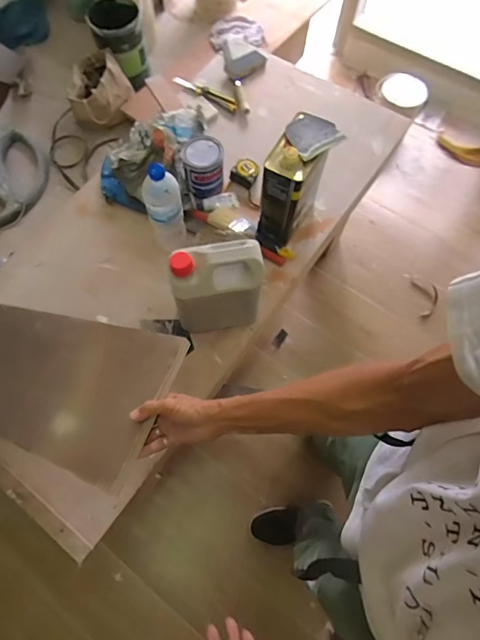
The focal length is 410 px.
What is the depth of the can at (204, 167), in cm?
101.7
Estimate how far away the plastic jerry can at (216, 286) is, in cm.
85.1
